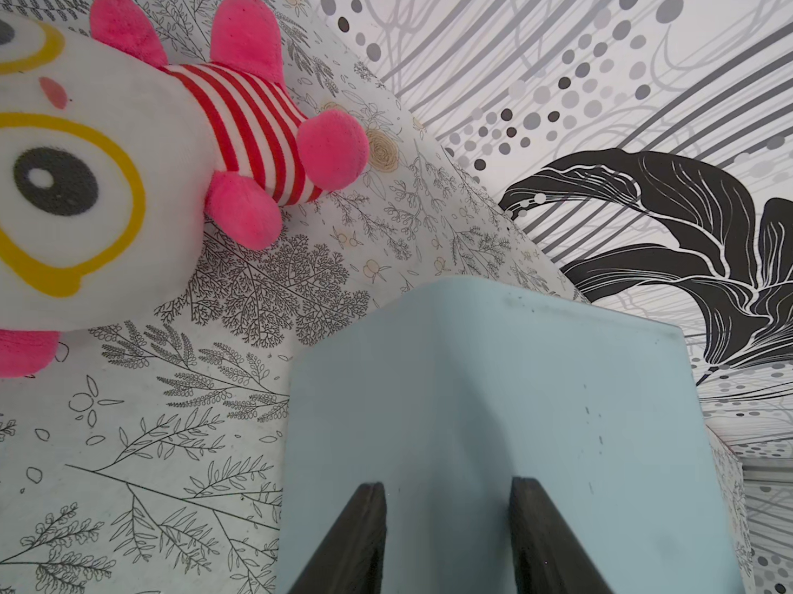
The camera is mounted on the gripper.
Tell me the horizontal and vertical moves to align the end effector with the plush toy at pixel (30, 159). Round it.

Move 0.14 m left and 0.07 m up.

Distance the end effector must still advance to come level with the plush toy at pixel (30, 159)? Round it.

0.07 m.

